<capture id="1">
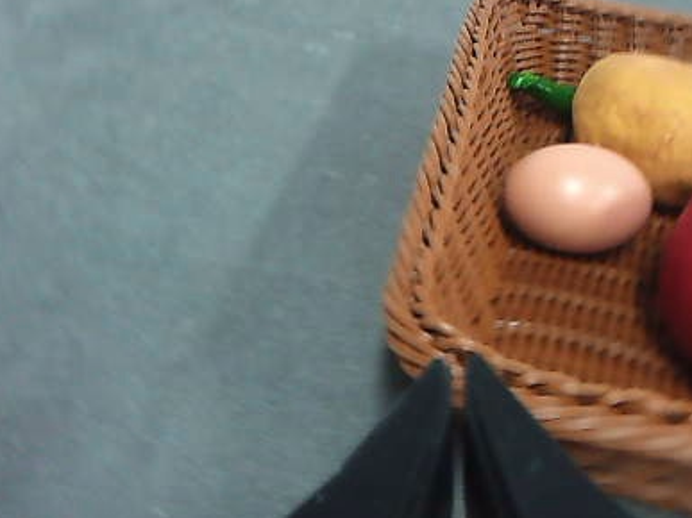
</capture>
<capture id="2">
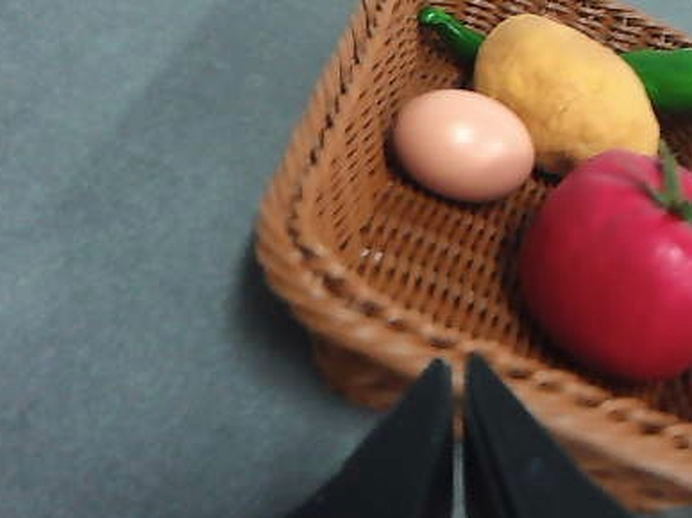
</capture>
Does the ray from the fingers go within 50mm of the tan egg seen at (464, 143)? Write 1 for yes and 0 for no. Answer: 1
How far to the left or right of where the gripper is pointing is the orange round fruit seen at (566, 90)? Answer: 44mm to the right
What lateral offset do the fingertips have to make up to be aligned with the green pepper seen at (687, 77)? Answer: 111mm to the right
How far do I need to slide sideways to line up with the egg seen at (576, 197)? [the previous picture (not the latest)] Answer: 44mm to the right
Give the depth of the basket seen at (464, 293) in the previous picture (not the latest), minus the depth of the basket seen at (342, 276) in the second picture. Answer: 63mm
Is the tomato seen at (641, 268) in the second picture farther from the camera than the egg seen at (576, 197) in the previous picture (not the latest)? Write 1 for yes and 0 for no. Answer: 0
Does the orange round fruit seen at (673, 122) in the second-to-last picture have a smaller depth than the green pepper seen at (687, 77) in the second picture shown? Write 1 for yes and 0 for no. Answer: 1
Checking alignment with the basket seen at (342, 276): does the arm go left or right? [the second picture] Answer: Left
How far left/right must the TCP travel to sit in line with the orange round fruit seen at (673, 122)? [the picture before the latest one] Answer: 88mm to the right
